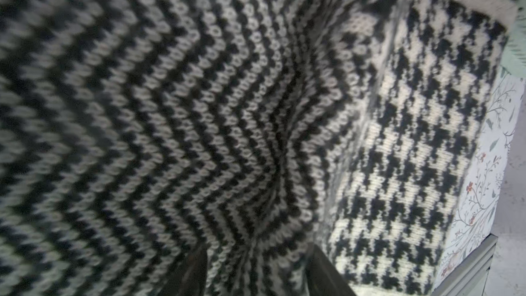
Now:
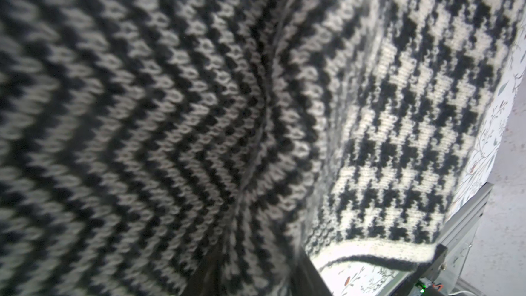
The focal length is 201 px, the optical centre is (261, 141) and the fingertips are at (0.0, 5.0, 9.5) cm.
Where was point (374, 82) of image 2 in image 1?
[363, 152]
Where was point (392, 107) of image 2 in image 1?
[379, 170]
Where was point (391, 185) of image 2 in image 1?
[381, 236]
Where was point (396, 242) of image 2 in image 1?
[389, 290]
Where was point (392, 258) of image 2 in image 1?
out of view
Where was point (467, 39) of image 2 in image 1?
[441, 116]
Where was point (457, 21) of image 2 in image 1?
[432, 102]
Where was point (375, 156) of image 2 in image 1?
[366, 210]
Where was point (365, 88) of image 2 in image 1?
[355, 158]
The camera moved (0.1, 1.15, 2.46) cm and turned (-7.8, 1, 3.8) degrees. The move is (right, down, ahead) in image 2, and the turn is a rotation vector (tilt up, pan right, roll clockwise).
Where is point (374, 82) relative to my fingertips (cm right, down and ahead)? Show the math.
Same point in image 1: (363, 152)
Lens distortion: small, but non-square pixels can throw off triangulation
Depth by eye ≈ 9.4 cm
Right of the camera ≈ 5.3 cm
Down from the camera ≈ -2.6 cm
From the fingertips = (right, down, depth) - fingertips = (5.3, -2.6, 9.4) - (0.0, 5.0, 9.5) = (5.3, -7.6, -0.1) cm
If I closed now, would that point be between the fingertips? no
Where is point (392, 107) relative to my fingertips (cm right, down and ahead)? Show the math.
Same point in image 1: (379, 170)
Lens distortion: small, but non-square pixels can throw off triangulation
Depth by eye ≈ 9.9 cm
Right of the camera = (x - centre x) × depth / focal length = (392 - 261) × 9.9 / 201 = 6.5 cm
Down from the camera = (y - centre y) × depth / focal length = (107 - 141) × 9.9 / 201 = -1.7 cm
From the fingertips = (right, down, depth) - fingertips = (6.5, -1.7, 9.9) - (0.0, 5.0, 9.5) = (6.5, -6.7, 0.4) cm
If I closed now, would that point be between the fingertips? no
